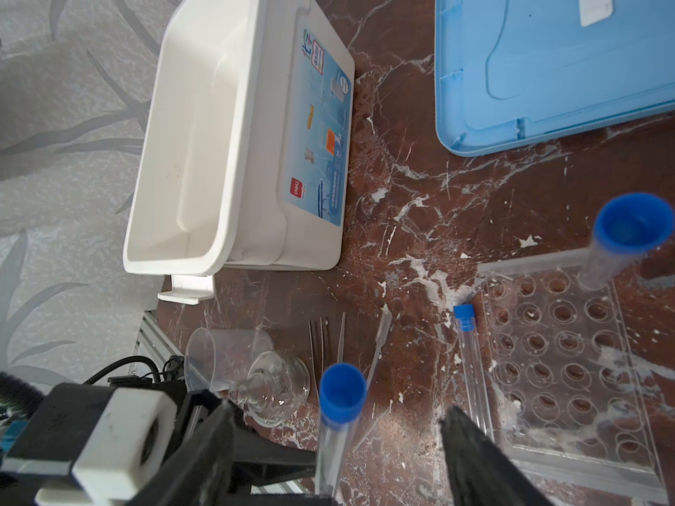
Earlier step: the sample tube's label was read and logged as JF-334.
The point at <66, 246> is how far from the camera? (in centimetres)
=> 59.6 cm.
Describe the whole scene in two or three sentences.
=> A robot gripper is seen above a dark reddish-brown, marble-patterned surface holding lab-style items. A white tub with a label and a blue lid lie towards the top, while blue-topped tubes, a clear rack with round wells, clear cups and thin metal tools are spread out below. Pale wallpaper with a grey leaf pattern shows on the left.
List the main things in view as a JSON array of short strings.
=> ["white plastic tub", "blue plastic lid", "clear multi-well rack", "tubes with blue caps", "clear plastic cup", "small glass vessel", "thin metal tools", "black and white robot gripper"]
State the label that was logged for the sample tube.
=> The sample tube's label was logged as JF-334.
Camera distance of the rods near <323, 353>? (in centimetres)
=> 34.7 cm.
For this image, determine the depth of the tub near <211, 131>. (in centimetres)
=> 43.5 cm.
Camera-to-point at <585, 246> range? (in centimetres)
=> 21.5 cm.
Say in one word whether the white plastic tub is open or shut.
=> Open
